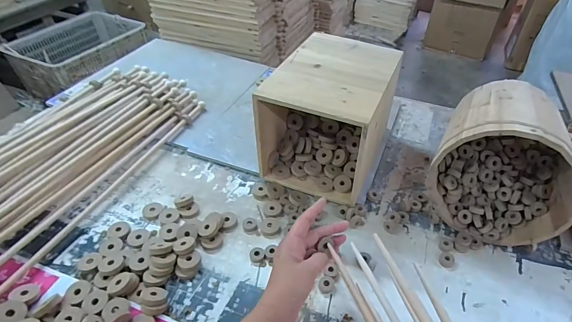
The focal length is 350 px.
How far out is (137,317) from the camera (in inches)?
19.94

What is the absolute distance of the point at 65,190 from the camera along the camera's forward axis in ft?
2.199

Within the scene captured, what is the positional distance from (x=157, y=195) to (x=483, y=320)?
0.601 meters

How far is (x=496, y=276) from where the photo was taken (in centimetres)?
53.6

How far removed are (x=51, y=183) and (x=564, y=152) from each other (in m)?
0.833

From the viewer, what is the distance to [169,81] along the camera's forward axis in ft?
2.929

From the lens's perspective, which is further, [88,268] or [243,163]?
[243,163]

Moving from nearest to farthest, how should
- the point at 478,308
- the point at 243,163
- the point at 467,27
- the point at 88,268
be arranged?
the point at 478,308 < the point at 88,268 < the point at 243,163 < the point at 467,27

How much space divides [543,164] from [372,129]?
0.325 meters

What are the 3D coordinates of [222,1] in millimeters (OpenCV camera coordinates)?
(-185, -479, 1096)

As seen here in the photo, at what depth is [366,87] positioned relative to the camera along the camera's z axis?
590mm

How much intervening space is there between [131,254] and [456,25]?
7.544 ft

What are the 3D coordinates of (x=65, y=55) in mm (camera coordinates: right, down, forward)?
(-1134, -547, 1985)

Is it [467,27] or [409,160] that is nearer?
[409,160]

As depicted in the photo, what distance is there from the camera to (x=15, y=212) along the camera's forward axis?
0.619m

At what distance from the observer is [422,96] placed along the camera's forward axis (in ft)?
6.406

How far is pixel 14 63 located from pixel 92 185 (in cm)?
151.7

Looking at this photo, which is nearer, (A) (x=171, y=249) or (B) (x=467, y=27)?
(A) (x=171, y=249)

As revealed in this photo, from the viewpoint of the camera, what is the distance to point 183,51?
104.2cm

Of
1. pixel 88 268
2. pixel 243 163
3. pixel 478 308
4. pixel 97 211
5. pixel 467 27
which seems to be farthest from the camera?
pixel 467 27

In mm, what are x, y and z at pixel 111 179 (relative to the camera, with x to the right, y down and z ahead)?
(-327, 35, 706)

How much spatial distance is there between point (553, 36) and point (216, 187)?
1930 mm

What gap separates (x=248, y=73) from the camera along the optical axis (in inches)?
39.40
